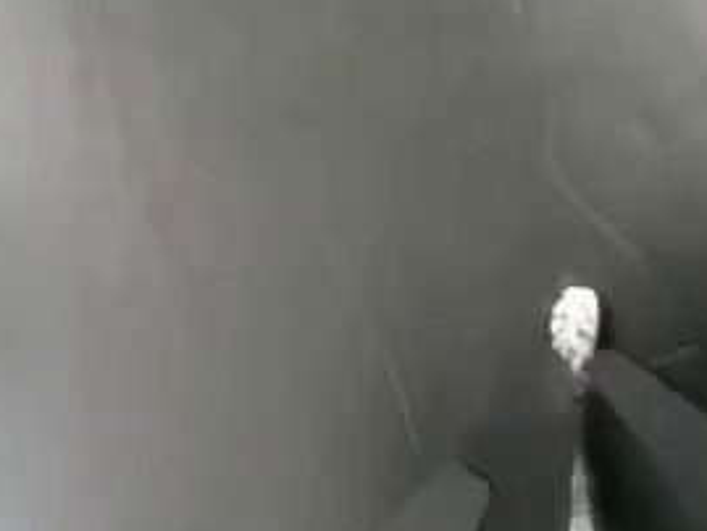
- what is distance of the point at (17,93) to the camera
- 13.4 cm
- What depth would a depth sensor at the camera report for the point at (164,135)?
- 12.3 cm
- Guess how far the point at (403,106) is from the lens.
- 10.9 cm
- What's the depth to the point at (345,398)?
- 11.1 cm
